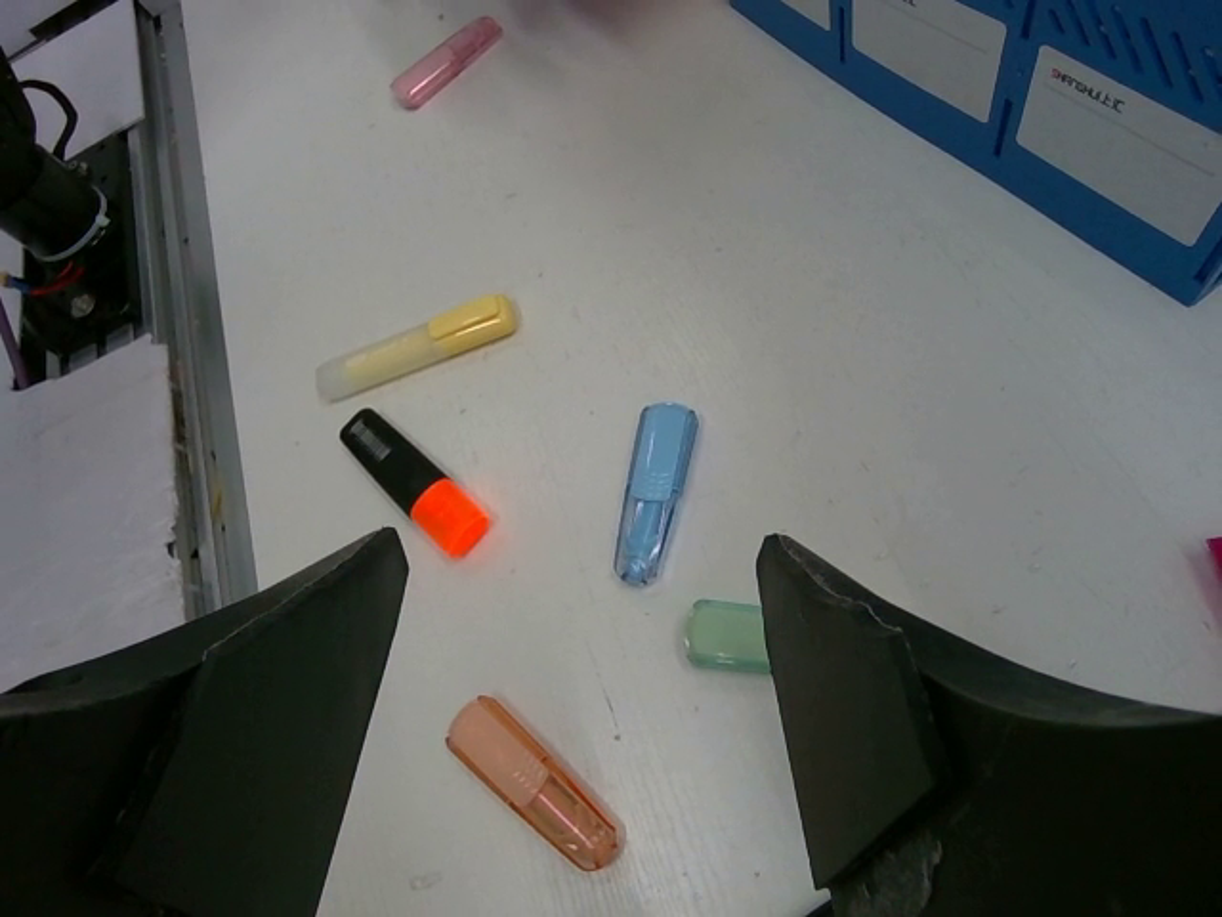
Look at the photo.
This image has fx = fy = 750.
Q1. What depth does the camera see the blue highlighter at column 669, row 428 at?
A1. 13.5 inches

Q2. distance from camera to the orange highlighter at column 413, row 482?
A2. 14.5 inches

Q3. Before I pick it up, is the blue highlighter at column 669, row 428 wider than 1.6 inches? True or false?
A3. false

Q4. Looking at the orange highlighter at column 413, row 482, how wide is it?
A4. 1.0 inches

